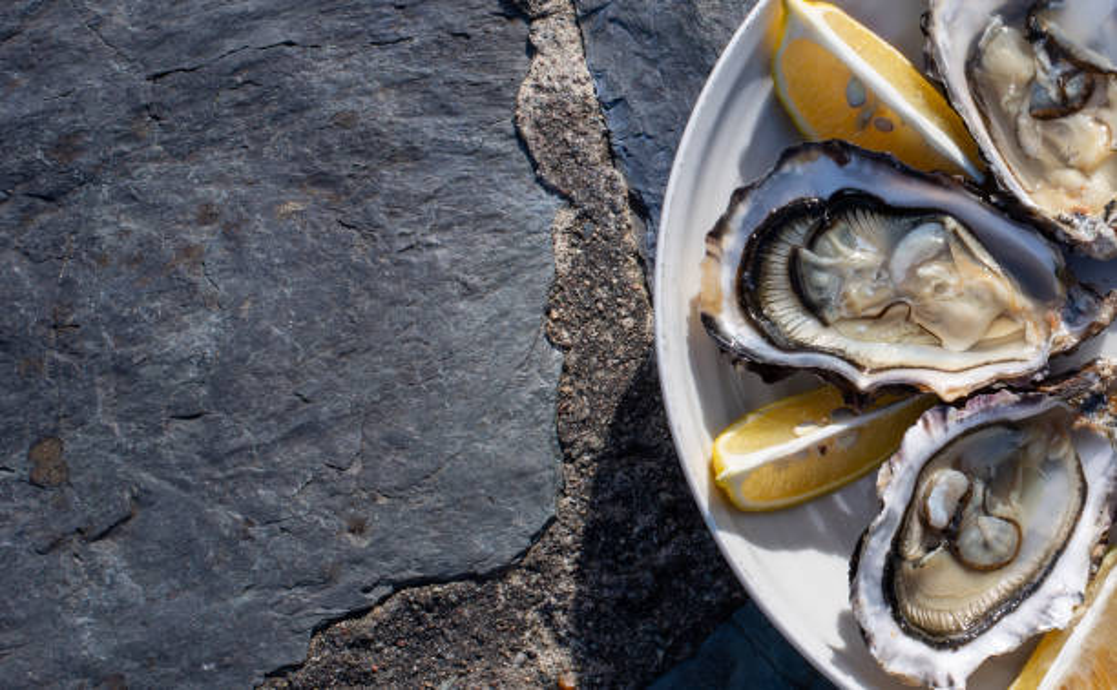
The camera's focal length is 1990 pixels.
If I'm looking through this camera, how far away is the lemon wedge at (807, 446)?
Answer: About 20.8 in
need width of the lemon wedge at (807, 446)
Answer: About 1.1 in
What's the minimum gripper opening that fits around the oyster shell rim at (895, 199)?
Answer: About 2.5 in
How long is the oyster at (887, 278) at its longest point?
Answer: About 4.5 in
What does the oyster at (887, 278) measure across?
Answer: About 2.4 in
